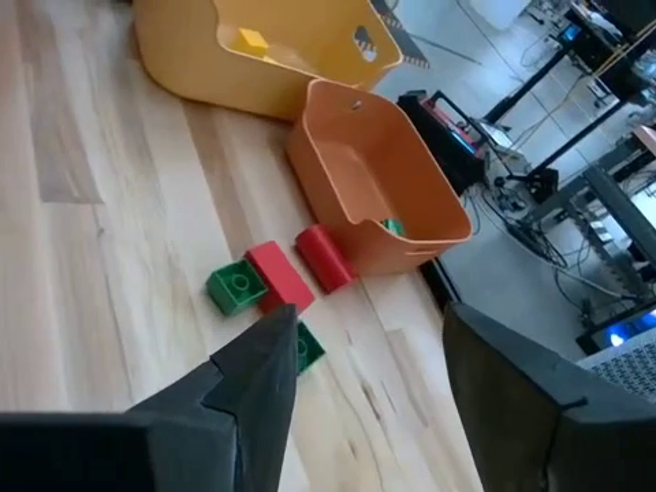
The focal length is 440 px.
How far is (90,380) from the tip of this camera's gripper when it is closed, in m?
0.220

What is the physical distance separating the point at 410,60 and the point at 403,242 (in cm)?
339.0

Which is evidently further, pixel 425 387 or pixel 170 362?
pixel 425 387

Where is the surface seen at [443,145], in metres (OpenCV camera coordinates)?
(0.548, -0.477, 2.104)

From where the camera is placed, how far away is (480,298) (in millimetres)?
2207

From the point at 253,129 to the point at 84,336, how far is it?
0.951 ft

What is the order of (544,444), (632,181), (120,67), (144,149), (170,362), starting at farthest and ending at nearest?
(632,181) > (120,67) > (144,149) > (170,362) > (544,444)

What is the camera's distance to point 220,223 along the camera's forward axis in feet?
1.254

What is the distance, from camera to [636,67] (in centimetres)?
240.8

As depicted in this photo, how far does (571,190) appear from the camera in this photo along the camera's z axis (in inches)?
111.84

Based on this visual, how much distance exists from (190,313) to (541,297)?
2636 millimetres

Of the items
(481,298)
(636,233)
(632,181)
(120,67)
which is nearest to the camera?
(120,67)

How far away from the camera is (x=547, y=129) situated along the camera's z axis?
3.900 meters

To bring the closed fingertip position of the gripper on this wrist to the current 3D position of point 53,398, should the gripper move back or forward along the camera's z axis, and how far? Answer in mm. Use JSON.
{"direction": "forward", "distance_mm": 134}

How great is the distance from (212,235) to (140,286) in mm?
80

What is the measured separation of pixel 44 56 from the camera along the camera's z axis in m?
0.382

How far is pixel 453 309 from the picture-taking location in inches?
3.89

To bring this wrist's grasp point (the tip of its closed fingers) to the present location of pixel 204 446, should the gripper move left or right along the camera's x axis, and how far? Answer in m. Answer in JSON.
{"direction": "left", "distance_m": 0.025}

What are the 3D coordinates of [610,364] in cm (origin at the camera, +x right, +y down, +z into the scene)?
(78.7, 33.0, 122.3)

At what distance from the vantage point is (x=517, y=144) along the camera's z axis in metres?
3.349

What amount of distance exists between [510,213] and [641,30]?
1216 mm

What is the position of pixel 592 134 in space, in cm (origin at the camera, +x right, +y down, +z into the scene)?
(202.7, -85.4, 337.5)

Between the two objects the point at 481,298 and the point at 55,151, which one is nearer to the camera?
the point at 55,151

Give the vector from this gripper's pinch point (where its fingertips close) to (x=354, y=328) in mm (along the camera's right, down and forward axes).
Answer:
(14, 55, 289)

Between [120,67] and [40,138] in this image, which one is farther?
[120,67]

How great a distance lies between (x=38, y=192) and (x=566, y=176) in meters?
3.754

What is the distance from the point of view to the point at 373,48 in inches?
21.09
